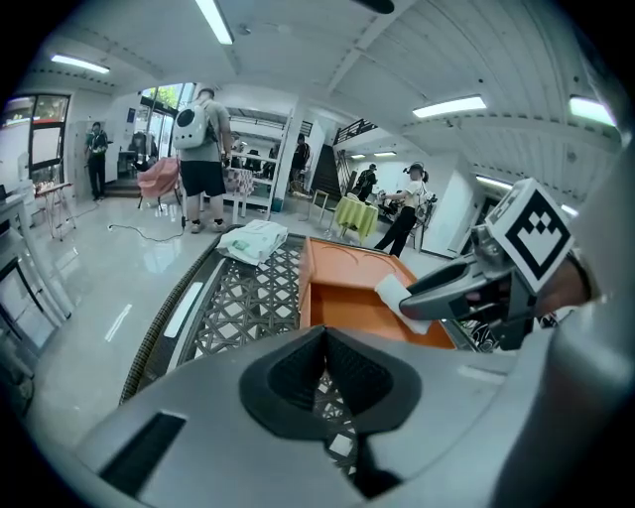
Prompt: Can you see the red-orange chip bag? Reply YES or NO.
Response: NO

